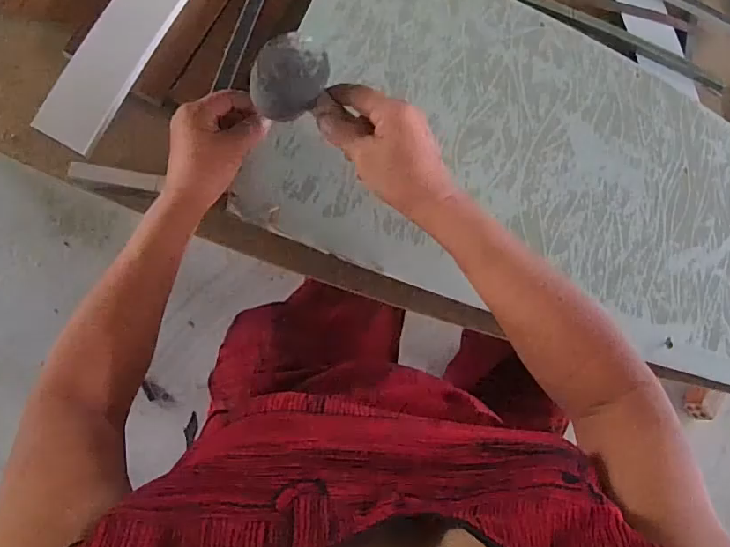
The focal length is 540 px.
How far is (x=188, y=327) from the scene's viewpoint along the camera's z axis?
103.8 centimetres

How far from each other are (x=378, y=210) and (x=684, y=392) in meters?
1.223

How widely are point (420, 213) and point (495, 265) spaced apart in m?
0.064

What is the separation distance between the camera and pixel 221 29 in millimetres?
515

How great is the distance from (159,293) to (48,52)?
0.319m

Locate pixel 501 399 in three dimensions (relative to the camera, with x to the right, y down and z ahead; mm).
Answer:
(177, 168, 681)

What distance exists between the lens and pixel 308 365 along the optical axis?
20.26 inches

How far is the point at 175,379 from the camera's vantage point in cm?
99.9

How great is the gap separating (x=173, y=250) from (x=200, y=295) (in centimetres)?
69.8

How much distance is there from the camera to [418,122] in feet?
1.252

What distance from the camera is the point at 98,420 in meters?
0.322

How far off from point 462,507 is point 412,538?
0.029m

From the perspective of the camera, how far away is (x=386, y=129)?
1.238 ft

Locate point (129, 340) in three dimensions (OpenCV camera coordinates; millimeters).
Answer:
(-172, 56, 375)

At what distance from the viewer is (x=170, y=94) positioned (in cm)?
50.2

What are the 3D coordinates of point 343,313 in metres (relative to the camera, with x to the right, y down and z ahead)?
(-0.022, 0.043, 0.584)

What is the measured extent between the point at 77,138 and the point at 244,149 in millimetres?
171

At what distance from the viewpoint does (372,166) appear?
1.239ft
